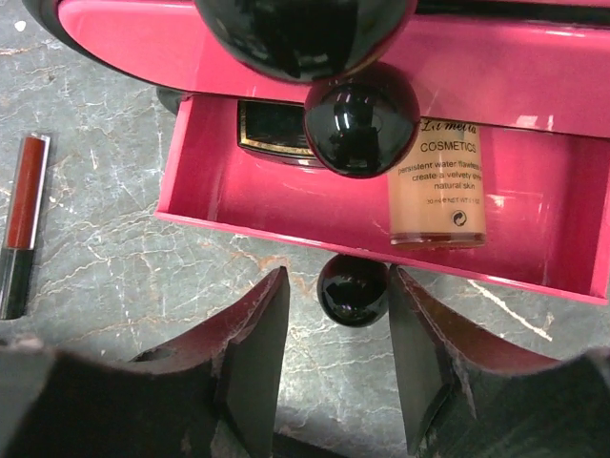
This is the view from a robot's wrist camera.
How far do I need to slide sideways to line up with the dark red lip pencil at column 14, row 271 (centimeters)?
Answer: Close to 17.6 centimeters to the left.
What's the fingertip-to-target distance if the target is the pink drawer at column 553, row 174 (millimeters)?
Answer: 105 millimeters from the fingertips.
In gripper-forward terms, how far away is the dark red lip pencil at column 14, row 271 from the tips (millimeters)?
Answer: Approximately 41 millimeters.
